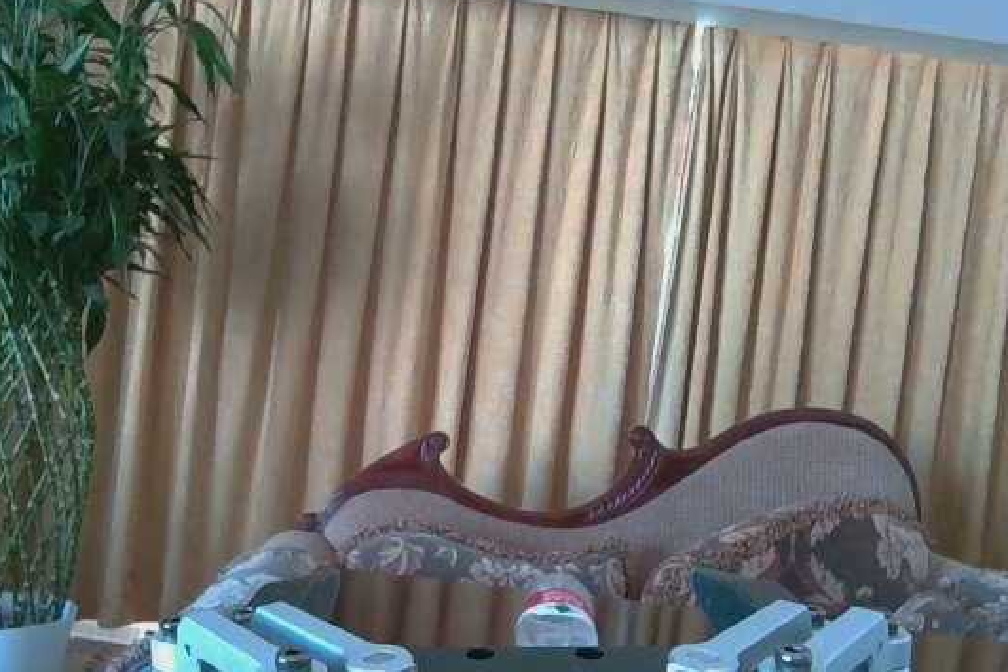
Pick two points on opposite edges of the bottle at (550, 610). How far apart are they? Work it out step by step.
Actual size ≈ 5.7 cm
Endpoints: (522, 610), (593, 610)
Size in pixels = 593 - 522 = 71 px
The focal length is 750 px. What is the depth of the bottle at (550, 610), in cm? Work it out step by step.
Depth = focal length * actual size / size in pixels = 750 * 5.7 / 71 = 60.2 cm
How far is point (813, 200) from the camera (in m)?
2.617
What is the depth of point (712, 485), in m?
2.030
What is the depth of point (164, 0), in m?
1.883
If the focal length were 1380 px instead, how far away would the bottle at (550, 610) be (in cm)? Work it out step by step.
Depth = focal length * actual size / size in pixels = 1380 * 5.7 / 71 = 110.8 cm
